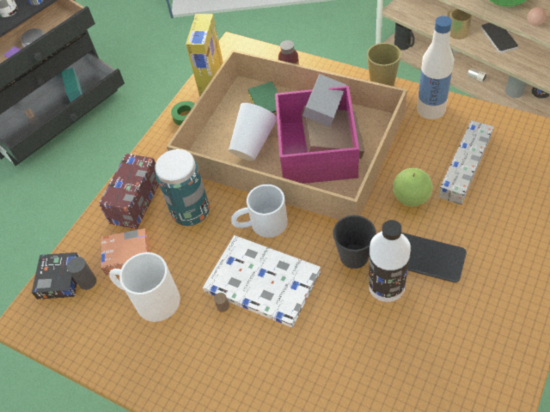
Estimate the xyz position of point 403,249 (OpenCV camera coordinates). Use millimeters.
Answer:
(202, 68, 1021)

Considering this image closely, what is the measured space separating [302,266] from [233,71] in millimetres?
531

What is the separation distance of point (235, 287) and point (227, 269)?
41 mm

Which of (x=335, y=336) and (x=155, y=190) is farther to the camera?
(x=155, y=190)

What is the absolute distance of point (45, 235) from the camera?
2237 millimetres

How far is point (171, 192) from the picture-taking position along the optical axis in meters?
1.171

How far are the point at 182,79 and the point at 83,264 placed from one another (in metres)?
1.600

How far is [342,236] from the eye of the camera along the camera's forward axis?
117.1 cm

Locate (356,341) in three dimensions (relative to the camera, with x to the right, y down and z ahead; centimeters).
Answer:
(13.7, 22.8, 109.3)

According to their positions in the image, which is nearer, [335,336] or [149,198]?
[335,336]

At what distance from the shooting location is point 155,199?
1310 mm

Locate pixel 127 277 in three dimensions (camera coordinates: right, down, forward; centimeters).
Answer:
(-25.5, 12.4, 112.0)

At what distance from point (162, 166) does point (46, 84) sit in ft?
5.062

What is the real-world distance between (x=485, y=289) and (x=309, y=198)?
352 mm

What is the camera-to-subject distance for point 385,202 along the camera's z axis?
4.111 feet

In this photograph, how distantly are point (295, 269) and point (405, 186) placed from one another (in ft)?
0.834

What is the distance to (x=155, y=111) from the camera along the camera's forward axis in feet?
8.332

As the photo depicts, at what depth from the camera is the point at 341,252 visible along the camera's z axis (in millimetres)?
1133

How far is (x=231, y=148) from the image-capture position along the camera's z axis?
1301mm

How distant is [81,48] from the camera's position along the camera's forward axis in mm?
2461
